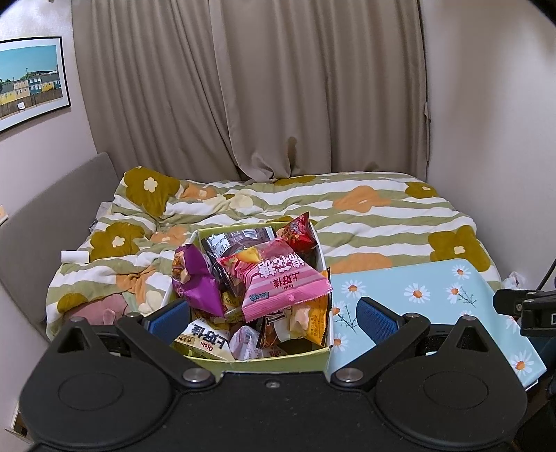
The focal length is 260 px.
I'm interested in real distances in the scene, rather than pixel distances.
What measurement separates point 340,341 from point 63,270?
1.006m

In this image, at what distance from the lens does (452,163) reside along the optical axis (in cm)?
112.6

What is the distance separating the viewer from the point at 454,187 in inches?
45.43

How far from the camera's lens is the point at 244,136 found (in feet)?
4.437

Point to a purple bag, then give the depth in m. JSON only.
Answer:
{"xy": [196, 283], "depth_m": 0.351}

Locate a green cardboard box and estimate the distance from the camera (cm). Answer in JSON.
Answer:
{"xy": [278, 360], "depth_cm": 28.8}

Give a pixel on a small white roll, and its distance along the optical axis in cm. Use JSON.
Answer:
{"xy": [75, 257], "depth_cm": 82.9}

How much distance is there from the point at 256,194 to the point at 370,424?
127.7cm

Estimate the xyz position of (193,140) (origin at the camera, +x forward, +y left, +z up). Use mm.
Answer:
(1435, 481, 603)

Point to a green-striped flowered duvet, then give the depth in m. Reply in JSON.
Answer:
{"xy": [365, 209], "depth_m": 1.092}

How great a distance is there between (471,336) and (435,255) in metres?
0.891

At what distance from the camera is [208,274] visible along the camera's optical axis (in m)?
0.350

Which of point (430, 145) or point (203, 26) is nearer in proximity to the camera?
point (203, 26)

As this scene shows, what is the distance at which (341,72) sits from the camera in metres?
1.201

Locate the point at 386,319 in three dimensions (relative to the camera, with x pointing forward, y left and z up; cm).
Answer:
(10.5, -5.1, -3.5)

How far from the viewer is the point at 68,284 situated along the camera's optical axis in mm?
714

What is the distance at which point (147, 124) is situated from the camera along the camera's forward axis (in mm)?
1346

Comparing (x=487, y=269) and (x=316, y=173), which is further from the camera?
(x=316, y=173)

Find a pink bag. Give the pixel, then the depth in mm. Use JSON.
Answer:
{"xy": [283, 282], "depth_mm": 309}

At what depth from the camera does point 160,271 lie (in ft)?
2.819

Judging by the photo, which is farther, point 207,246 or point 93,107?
point 93,107

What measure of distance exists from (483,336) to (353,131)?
1.556 meters

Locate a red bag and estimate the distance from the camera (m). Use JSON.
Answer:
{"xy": [299, 233], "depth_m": 0.445}
